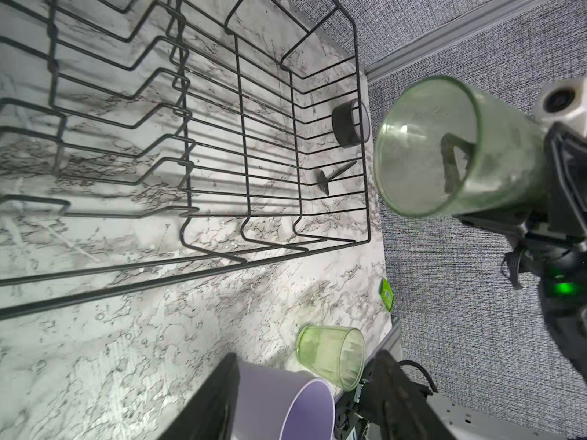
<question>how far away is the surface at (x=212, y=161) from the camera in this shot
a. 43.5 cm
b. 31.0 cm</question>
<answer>b. 31.0 cm</answer>
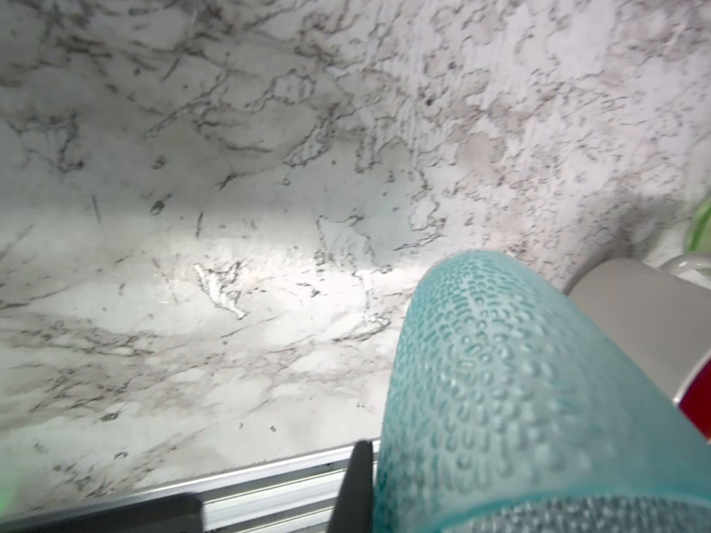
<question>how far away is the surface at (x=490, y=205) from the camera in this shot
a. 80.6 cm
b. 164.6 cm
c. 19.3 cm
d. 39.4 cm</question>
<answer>c. 19.3 cm</answer>
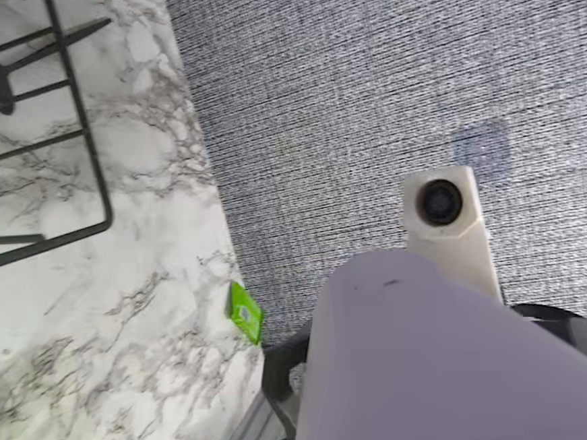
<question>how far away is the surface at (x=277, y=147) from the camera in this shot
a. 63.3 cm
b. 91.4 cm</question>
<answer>a. 63.3 cm</answer>
